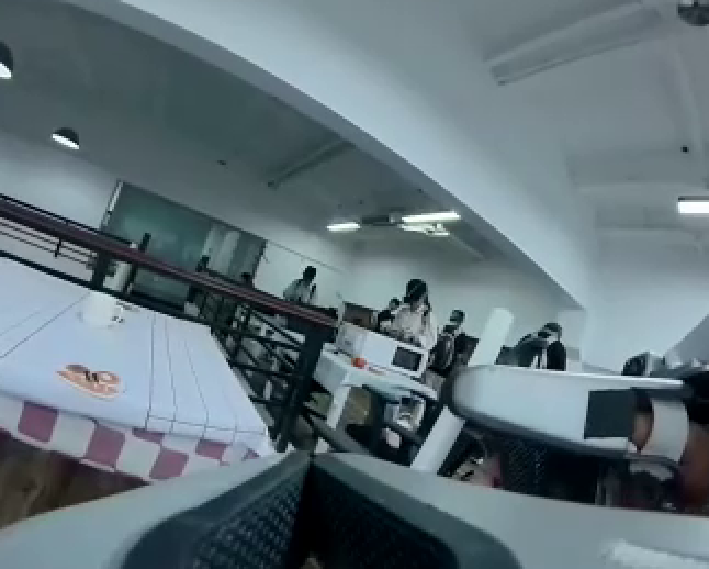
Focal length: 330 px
From this vantage point, how far off is the point at [286, 405]? Give it in m. Roughly is fine.
Answer: 1.9 m
Please report the distance between the lens and the point at [187, 372]. Give it in m. Roughly is fine.
Answer: 0.8 m
Guess how far the point at [53, 88] is from the lens. Give it in m. Roughly is fine.
Answer: 3.9 m
Distance of the point at [49, 99] from the lens? Give it in m. Roughly is fine.
Answer: 3.9 m
Camera distance of the point at [429, 218]? Give it in m. Roughly is fine.
Answer: 4.8 m
Pick the farther one: the point at [275, 174] or the point at [165, 34].
Answer: the point at [275, 174]
